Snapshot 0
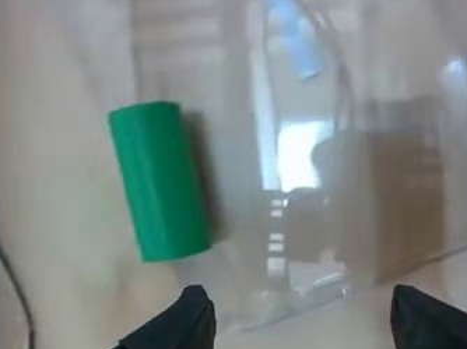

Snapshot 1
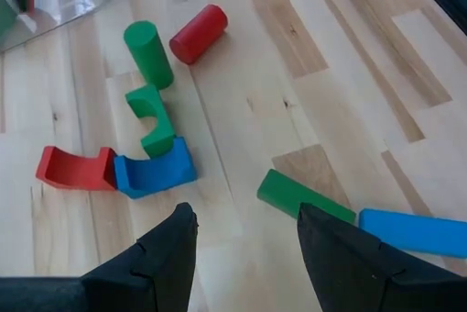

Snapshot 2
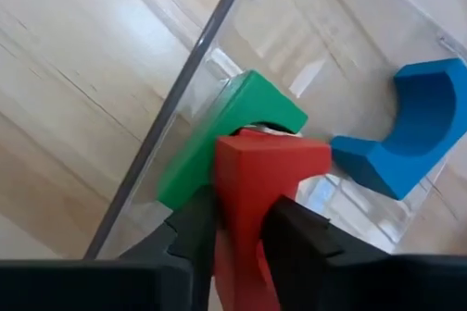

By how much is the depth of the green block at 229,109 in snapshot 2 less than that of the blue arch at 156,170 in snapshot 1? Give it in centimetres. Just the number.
14.4
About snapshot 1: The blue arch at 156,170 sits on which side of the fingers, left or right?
left
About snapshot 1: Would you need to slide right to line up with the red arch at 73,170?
No.
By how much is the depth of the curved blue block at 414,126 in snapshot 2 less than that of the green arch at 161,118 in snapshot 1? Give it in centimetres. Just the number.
10.5
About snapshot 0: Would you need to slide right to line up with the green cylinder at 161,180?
No.
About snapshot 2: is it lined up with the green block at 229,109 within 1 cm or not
No.
